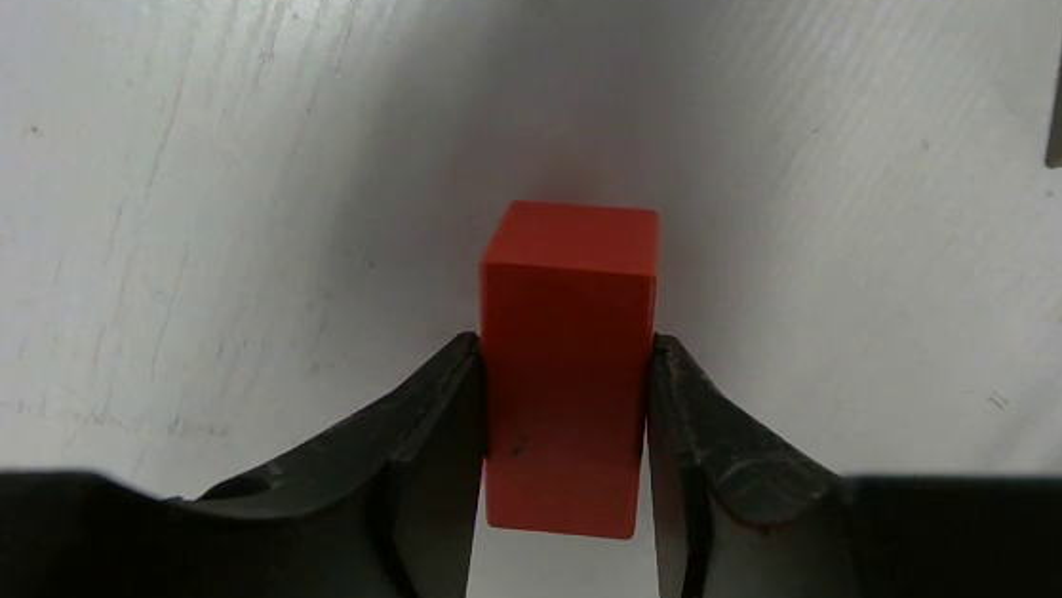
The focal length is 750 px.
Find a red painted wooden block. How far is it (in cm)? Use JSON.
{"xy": [573, 282], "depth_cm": 12.2}
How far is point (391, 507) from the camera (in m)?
0.078
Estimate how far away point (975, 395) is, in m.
0.192
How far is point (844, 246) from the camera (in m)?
0.167
